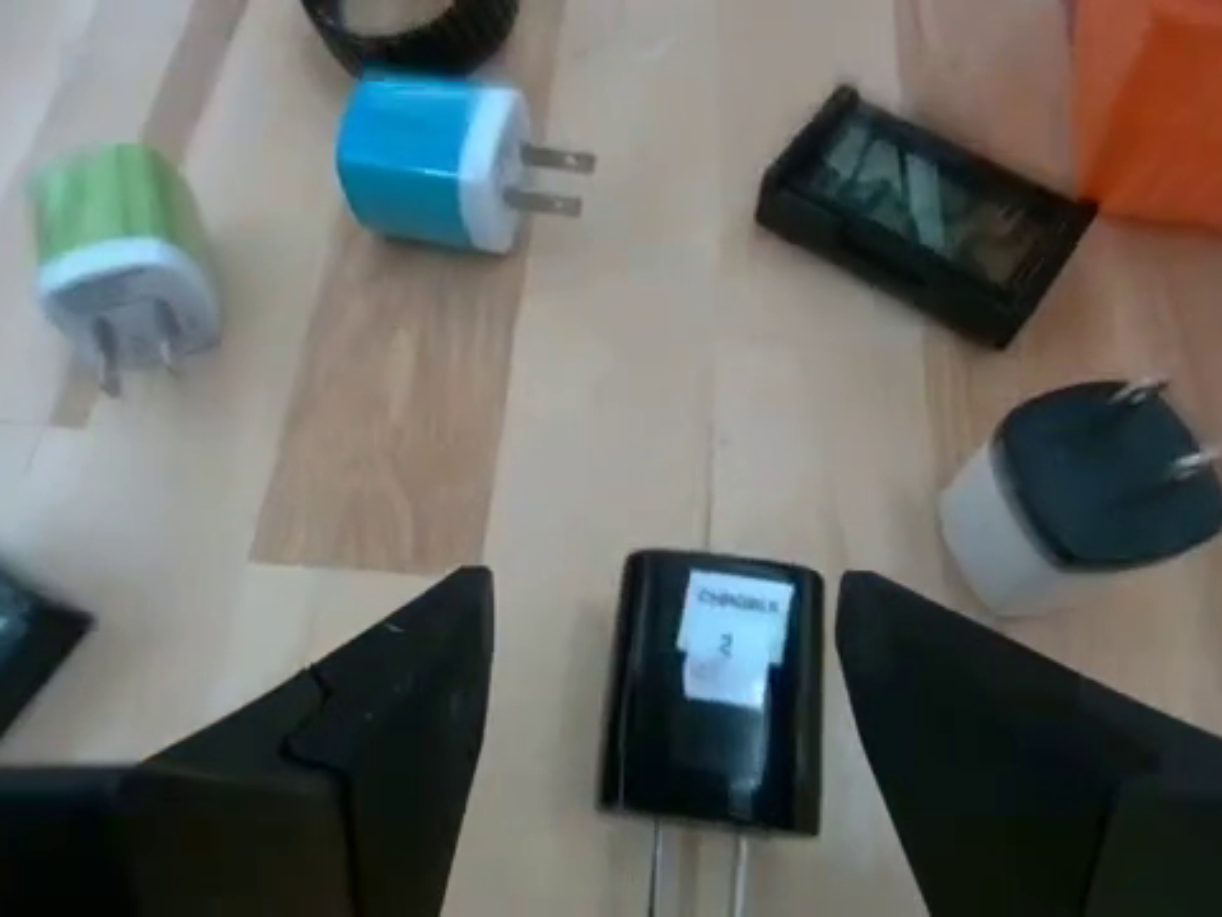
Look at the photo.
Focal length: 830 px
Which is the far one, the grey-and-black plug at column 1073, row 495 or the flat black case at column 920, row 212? The flat black case, by depth.
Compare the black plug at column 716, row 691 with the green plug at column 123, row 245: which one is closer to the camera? The nearer one is the black plug.
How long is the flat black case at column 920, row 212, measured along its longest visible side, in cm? It comes to about 6.1 cm.
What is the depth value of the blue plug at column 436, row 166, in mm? 168 mm, roughly.
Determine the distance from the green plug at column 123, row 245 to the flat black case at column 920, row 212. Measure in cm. About 16.1 cm apart.
